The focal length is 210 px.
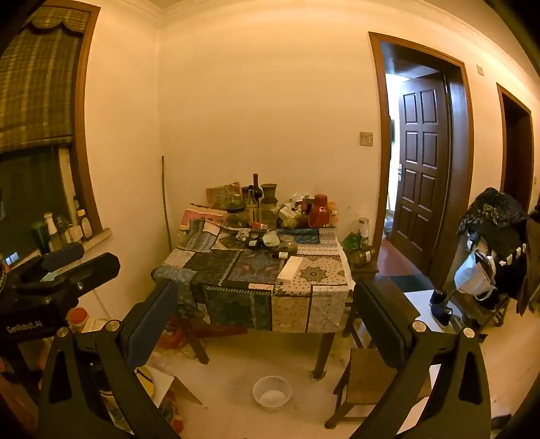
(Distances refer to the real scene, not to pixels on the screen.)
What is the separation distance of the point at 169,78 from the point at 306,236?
139.3cm

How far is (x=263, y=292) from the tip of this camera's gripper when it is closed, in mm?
549

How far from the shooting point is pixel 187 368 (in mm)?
953

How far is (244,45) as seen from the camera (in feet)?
3.107

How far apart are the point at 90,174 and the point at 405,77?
8.943 ft

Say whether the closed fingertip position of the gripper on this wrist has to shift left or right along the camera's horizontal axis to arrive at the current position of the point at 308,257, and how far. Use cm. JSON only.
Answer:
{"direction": "right", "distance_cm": 17.3}

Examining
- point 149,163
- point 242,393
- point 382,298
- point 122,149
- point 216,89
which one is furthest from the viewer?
point 149,163

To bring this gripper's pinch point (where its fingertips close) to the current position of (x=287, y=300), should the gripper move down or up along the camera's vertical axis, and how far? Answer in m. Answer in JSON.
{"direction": "down", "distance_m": 0.215}

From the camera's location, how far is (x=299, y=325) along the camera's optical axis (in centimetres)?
68.0

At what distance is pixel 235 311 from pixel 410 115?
2212 millimetres

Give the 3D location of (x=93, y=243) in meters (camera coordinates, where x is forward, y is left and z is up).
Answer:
(0.776, 0.856, -0.103)

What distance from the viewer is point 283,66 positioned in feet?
3.208

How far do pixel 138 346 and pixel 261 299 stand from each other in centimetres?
62.6

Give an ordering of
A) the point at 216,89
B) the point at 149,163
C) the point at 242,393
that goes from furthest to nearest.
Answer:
the point at 149,163 > the point at 216,89 > the point at 242,393

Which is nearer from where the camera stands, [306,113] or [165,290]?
[165,290]

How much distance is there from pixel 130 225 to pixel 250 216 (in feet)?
2.491

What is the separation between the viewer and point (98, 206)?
2.764ft

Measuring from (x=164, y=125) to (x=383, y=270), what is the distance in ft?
7.283

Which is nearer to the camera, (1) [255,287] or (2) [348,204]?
(1) [255,287]

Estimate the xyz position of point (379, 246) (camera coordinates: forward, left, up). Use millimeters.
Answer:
(1268, -792, -158)

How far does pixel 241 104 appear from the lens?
1107 millimetres

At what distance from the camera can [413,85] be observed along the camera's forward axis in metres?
1.264

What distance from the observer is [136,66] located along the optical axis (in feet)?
2.823

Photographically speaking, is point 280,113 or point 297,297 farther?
point 280,113

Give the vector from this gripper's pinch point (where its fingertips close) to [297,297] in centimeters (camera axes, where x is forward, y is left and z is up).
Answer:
(49.8, -10.3, -20.0)

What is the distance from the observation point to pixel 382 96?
3.014 feet

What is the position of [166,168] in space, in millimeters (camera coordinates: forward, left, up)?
(1334, 703, 389)
